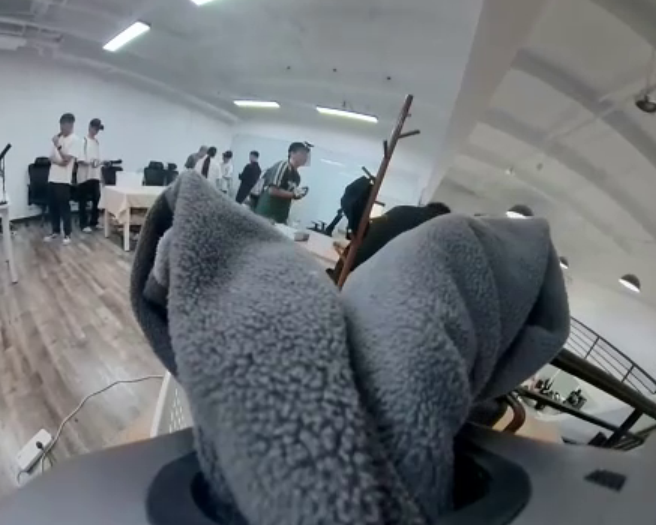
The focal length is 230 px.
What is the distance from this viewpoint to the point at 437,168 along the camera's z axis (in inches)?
118.23

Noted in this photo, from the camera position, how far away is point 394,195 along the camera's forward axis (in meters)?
5.227

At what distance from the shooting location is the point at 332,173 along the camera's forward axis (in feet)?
17.164

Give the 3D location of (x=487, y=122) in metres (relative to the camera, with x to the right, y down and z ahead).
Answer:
(2.711, -2.608, 3.273)

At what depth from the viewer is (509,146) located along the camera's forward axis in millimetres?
3443

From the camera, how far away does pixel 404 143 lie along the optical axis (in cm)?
482.2

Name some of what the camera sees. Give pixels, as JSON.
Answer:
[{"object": "grey fleece garment", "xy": [314, 332]}]

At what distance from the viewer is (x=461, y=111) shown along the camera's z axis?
1.377 meters

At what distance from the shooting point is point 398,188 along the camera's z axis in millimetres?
5171

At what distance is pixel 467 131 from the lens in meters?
1.670

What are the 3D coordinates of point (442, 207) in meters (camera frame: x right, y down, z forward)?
(0.787, -0.405, 1.488)
